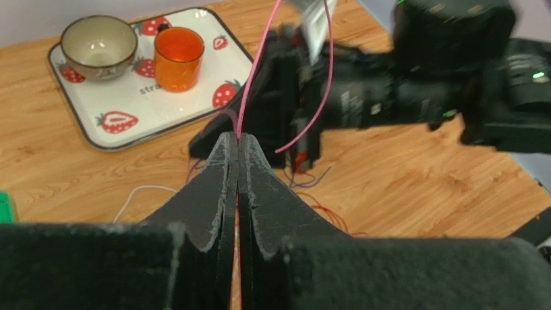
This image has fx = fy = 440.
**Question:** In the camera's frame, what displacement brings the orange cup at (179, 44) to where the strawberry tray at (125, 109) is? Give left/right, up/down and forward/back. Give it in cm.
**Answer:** 8.9 centimeters to the left, 11.4 centimeters down, 3.2 centimeters back.

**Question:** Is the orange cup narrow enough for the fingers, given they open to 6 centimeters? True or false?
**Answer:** False.

